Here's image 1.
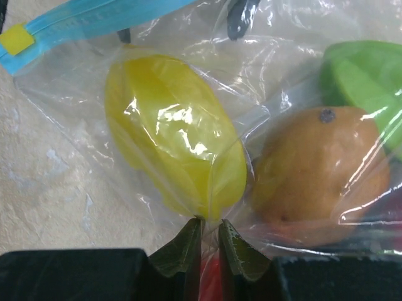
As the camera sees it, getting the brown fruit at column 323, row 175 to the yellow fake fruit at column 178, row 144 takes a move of 6.5 centimetres to the left, 1.4 centimetres up and 0.8 centimetres back.
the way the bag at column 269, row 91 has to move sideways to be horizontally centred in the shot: left.
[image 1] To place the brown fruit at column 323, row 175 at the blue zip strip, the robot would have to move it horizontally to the left in the image.
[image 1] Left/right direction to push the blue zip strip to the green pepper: right.
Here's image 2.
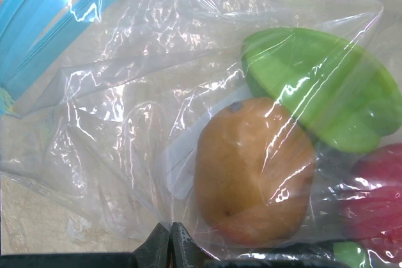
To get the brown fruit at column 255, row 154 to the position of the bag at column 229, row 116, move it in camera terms 1.1 centimetres to the left, 1.9 centimetres up and 0.9 centimetres forward.
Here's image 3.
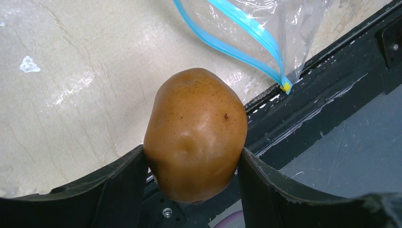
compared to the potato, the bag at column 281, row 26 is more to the right in this shot.
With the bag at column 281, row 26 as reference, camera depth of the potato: closer.
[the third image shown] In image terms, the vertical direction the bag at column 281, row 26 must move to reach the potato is down.
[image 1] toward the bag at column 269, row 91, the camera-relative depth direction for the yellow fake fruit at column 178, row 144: farther
